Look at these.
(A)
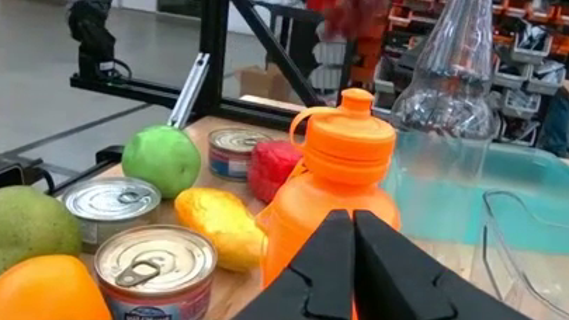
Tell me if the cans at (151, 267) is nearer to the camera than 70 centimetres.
Yes.
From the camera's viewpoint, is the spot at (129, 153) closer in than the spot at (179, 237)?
No.
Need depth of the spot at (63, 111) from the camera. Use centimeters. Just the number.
285.7
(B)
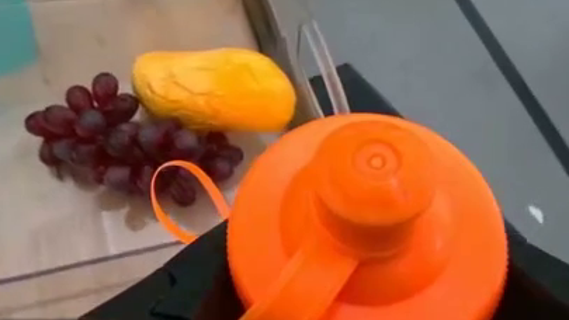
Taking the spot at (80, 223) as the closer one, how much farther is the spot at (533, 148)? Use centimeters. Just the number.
117.8
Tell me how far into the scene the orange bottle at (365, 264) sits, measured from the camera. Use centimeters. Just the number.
6.9
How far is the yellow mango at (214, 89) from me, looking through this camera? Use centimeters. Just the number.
29.1
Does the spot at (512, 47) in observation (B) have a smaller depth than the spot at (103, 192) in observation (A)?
No.
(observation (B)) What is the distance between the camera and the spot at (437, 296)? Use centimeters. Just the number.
7.0
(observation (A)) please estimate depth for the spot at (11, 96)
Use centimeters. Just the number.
301.5
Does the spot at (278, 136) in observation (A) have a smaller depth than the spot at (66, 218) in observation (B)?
No.
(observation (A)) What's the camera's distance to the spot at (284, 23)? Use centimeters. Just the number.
353.4
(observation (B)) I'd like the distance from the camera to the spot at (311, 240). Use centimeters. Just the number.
7.1
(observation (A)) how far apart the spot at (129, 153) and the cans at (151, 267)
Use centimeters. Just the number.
18.5
